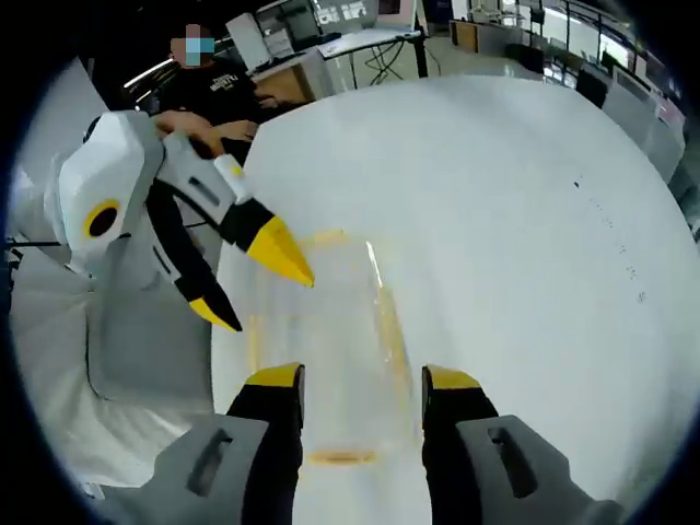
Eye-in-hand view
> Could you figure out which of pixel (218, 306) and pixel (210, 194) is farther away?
Pixel (218, 306).
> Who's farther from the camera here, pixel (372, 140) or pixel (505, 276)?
Pixel (372, 140).
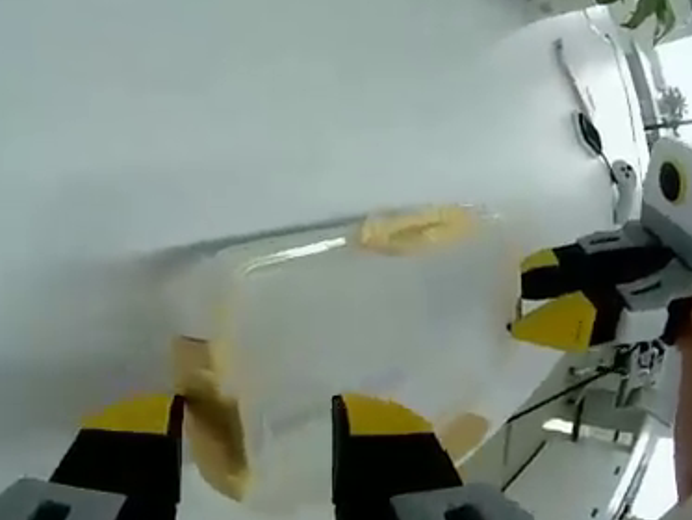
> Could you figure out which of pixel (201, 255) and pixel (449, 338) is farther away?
Pixel (449, 338).
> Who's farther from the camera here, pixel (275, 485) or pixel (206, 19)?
Pixel (275, 485).
